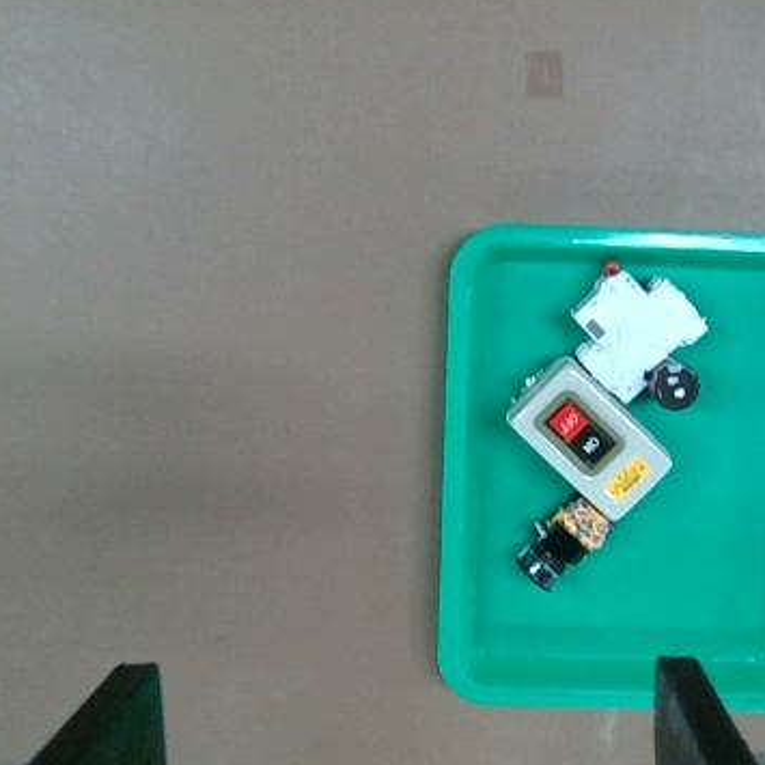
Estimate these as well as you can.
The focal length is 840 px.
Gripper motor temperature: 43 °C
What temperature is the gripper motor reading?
43 °C
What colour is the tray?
The tray is green.
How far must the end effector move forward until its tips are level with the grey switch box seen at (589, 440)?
14.3 inches
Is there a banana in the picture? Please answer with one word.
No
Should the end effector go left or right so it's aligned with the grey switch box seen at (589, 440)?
Right
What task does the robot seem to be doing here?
Picking electrical parts from a tray
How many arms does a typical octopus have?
Eight arms
